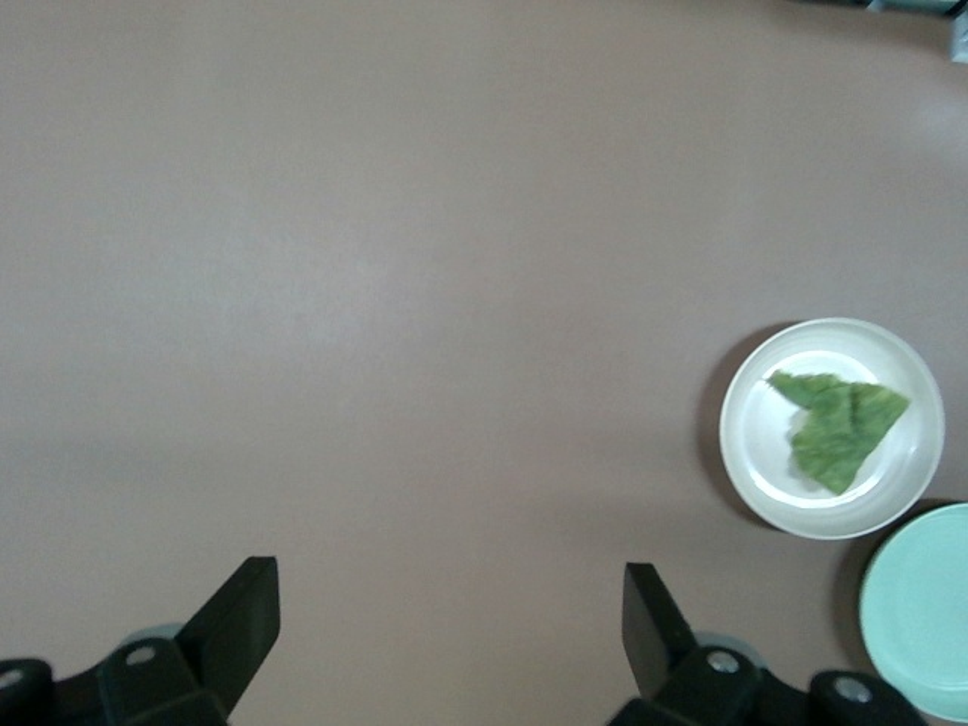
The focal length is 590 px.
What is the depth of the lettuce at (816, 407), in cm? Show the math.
True size ≈ 10.9 cm
Endpoints: (773, 375), (873, 449)
Size in the image = √((873 − 773)² + (449 − 375)²) = 124 px
Distance from the camera = focal length × true size / size in the image = 590 × 10.9 / 124 = 51.9 cm
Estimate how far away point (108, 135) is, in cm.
54.3
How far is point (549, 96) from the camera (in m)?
0.539
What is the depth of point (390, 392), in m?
0.544
